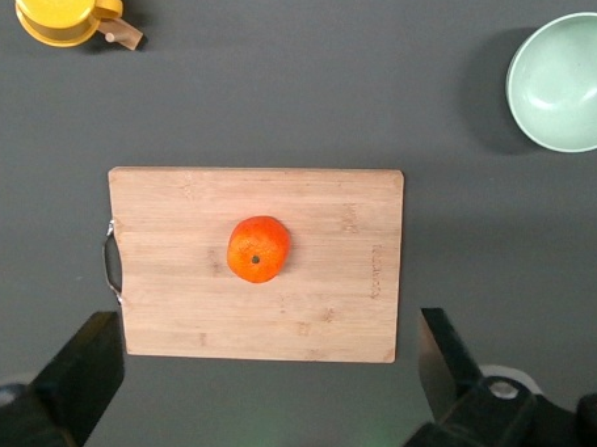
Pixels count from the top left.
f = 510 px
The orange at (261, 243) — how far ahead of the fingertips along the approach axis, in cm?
35.7 centimeters

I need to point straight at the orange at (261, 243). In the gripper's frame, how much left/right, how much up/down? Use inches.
left by 1.4 inches; down by 2.5 inches

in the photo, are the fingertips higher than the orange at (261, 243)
no

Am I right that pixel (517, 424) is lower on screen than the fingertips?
yes

